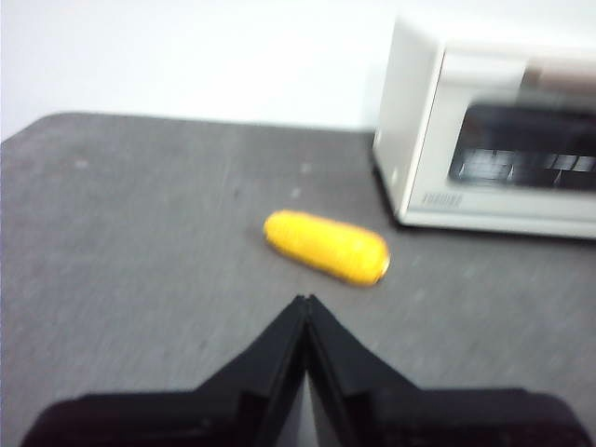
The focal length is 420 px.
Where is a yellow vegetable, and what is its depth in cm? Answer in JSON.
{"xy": [327, 247], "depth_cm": 39.2}
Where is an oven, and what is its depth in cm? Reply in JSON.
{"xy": [493, 139], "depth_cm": 40.8}
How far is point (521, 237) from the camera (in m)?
0.498
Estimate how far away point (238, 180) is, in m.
0.564
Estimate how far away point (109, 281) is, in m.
0.373
